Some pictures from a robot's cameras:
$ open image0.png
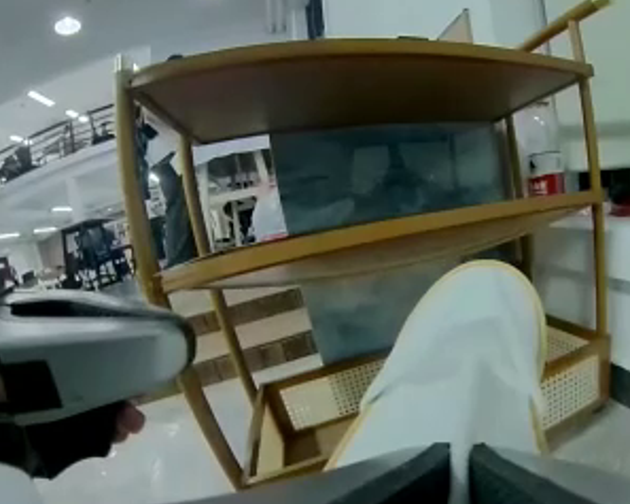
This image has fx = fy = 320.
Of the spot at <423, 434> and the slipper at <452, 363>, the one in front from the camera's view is the spot at <423, 434>.
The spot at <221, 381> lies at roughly 121.5 centimeters from the camera.
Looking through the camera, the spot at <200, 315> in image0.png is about 152.9 centimeters away.
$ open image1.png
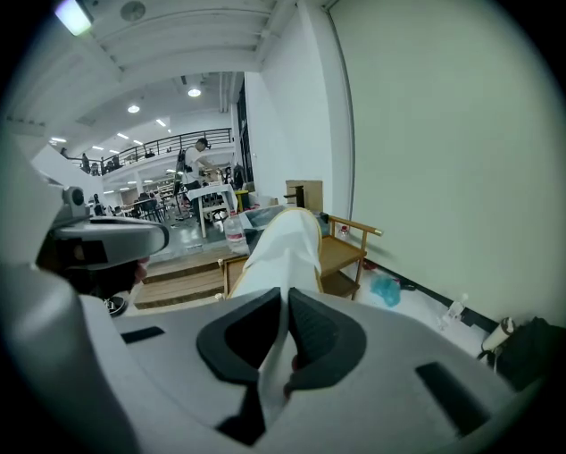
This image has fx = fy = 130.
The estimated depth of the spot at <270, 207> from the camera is 115.1 centimeters.
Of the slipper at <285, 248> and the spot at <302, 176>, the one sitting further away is the spot at <302, 176>.
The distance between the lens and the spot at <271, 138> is 148.4 centimeters.
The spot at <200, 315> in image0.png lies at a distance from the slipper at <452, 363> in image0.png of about 153.1 centimeters.
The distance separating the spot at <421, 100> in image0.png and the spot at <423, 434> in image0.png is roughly 54.7 centimeters.
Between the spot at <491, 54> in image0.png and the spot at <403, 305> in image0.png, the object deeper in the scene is the spot at <403, 305> in image0.png.
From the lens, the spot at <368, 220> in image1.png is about 76.9 centimeters away.
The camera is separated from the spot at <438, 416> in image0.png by 11.6 centimeters.
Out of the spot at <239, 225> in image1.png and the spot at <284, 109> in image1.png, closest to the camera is the spot at <284, 109> in image1.png.
